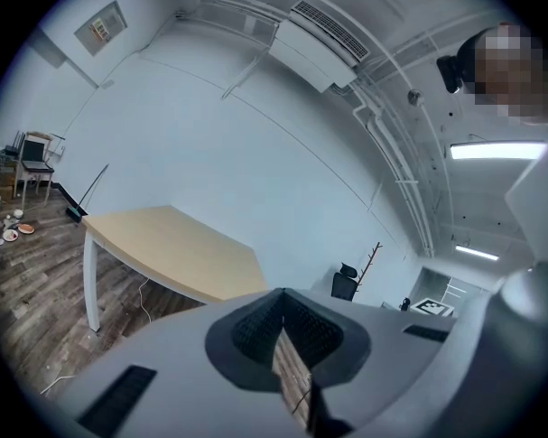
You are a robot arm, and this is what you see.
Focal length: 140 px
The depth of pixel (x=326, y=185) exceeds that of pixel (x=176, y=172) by 0.48m.
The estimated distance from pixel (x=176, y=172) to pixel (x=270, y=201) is 1.02m.
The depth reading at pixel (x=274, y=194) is 1.47m.
